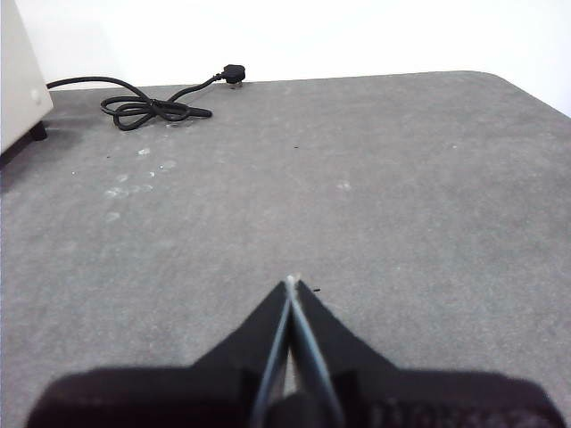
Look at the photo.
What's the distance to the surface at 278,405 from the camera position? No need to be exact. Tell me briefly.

Roughly 10 centimeters from the viewpoint.

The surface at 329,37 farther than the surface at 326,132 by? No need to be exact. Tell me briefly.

16 centimeters.

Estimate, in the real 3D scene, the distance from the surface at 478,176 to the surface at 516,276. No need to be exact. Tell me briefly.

About 15 centimeters, straight-line.

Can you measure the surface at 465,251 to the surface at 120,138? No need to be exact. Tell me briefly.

Approximately 44 centimeters.

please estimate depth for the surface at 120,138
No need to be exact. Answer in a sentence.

Its depth is about 53 centimeters.

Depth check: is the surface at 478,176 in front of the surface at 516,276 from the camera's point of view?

no

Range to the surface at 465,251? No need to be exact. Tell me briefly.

About 32 centimeters.

